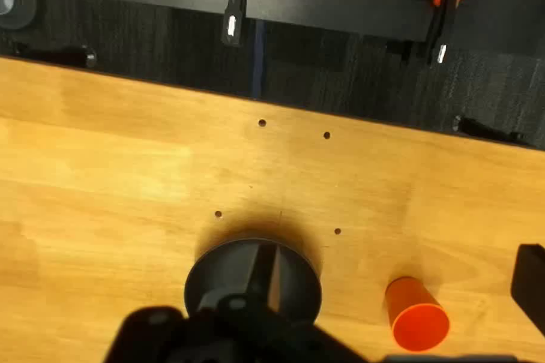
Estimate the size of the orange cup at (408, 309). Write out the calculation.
Actual span ≈ 10.2 cm
Edge pixels: (391, 282), (433, 346)
Span in the image = sqrt((433 - 391)^2 + (346 - 282)^2) = 77 px
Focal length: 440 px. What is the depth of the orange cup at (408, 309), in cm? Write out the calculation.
Distance = focal length * actual span / span in the image = 440 * 10.2 / 77 = 58.3 cm
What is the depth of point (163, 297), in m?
0.62
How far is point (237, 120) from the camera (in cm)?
53.3
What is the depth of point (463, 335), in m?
0.68
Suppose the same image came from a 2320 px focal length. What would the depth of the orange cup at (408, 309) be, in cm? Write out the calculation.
Distance = focal length * actual span / span in the image = 2320 * 10.2 / 77 = 307.3 cm
